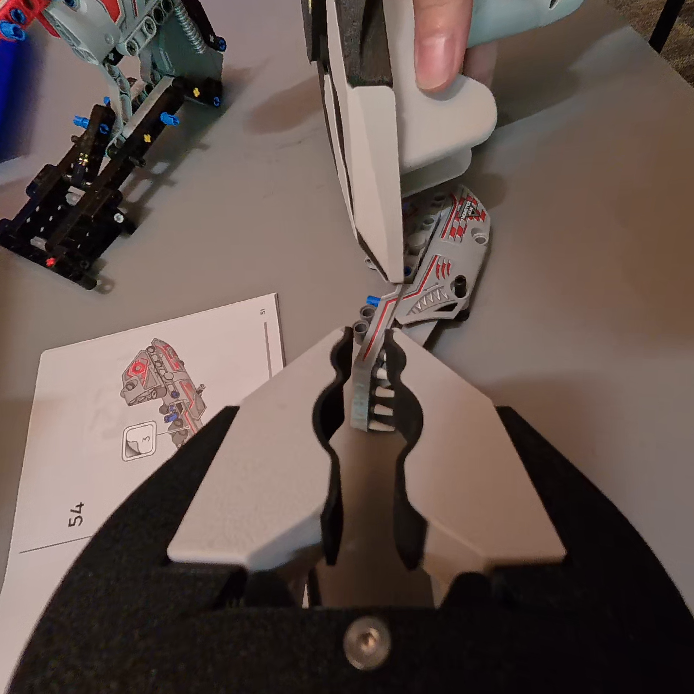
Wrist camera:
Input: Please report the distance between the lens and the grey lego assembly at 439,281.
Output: roughly 16.5 centimetres
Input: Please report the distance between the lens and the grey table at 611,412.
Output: roughly 14.8 centimetres
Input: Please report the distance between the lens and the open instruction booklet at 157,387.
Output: roughly 19.3 centimetres
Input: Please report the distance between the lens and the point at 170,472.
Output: roughly 7.9 centimetres
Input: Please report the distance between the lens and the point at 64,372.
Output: roughly 20.8 centimetres
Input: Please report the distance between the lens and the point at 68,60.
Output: roughly 34.9 centimetres
